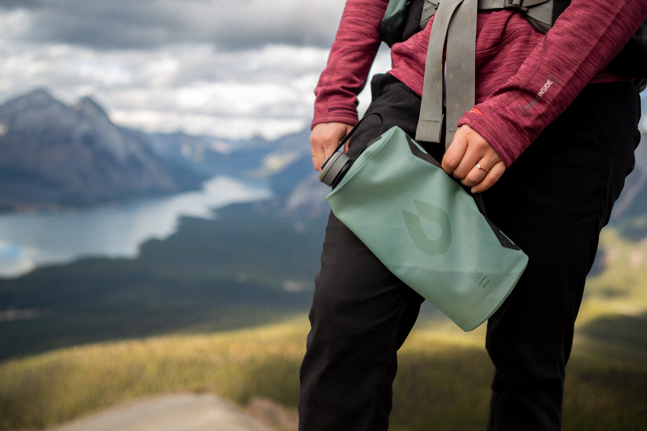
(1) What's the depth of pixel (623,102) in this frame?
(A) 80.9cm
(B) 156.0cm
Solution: A
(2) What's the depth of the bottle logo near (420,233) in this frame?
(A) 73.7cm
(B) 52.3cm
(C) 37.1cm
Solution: A
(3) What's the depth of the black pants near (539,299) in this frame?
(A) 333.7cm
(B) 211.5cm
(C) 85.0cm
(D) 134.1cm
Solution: C
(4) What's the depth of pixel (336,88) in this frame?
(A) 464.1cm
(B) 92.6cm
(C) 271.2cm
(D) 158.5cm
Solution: B
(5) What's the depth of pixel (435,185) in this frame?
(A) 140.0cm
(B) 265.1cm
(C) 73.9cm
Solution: C
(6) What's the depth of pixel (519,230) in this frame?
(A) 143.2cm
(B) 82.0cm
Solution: B
